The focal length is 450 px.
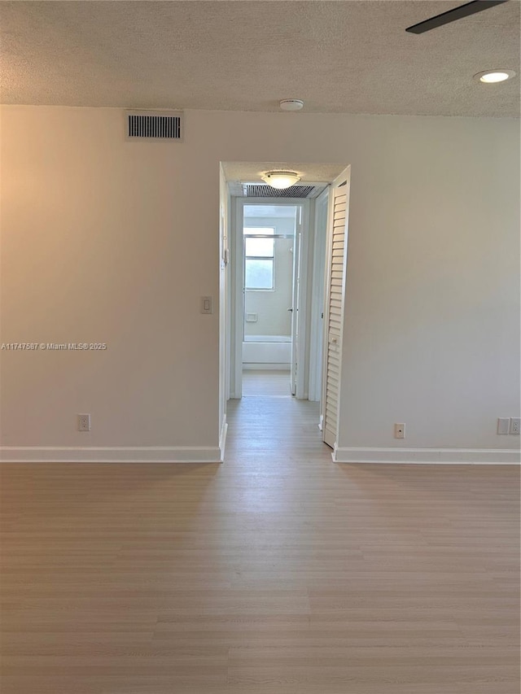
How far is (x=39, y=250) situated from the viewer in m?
3.20

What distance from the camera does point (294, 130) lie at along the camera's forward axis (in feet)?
10.2

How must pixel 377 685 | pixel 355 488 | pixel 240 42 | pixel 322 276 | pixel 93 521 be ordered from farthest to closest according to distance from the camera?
pixel 322 276 → pixel 355 488 → pixel 93 521 → pixel 240 42 → pixel 377 685

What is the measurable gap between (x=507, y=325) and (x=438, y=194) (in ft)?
3.67

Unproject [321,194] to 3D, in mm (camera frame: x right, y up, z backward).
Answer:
(665, 1648, -4852)

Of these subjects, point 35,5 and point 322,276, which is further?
point 322,276

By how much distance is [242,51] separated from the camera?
218cm

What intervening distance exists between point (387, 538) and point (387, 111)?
274 cm

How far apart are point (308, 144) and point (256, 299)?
5351 millimetres

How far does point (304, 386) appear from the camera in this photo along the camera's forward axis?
5363 mm

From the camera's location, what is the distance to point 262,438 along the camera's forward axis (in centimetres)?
395

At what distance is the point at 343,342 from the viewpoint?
3391 millimetres

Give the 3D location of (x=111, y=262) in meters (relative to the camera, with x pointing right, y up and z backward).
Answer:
(-1.07, 0.61, -3.23)

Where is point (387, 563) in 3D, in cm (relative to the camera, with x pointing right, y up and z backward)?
(64, -109, -225)

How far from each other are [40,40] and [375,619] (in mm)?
3039

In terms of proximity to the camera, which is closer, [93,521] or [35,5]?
[35,5]

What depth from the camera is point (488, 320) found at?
3381 mm

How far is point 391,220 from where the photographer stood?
325 cm

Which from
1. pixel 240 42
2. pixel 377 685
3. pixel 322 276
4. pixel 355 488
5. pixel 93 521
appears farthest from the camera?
pixel 322 276

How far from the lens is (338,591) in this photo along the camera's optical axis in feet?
6.72

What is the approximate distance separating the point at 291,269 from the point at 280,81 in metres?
5.91

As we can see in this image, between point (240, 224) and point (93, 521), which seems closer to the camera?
point (93, 521)

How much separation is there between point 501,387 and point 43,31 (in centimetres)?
362
